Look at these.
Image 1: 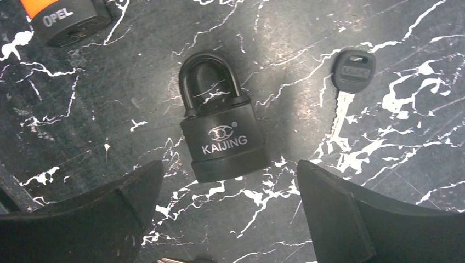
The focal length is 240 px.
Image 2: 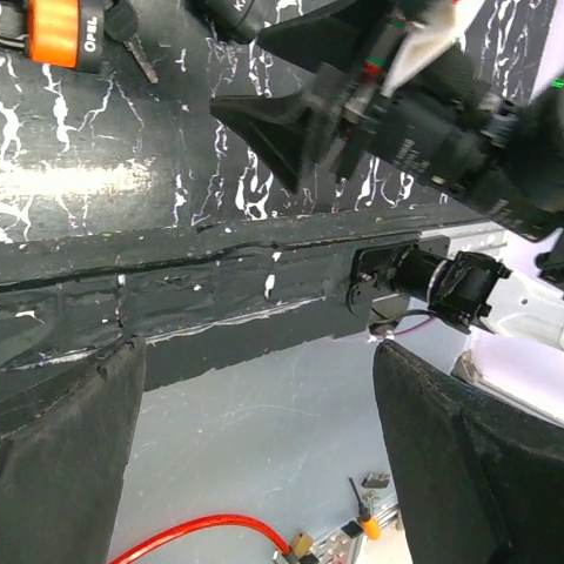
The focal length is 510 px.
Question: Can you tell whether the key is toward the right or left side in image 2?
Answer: left

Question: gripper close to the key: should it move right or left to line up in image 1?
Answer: right

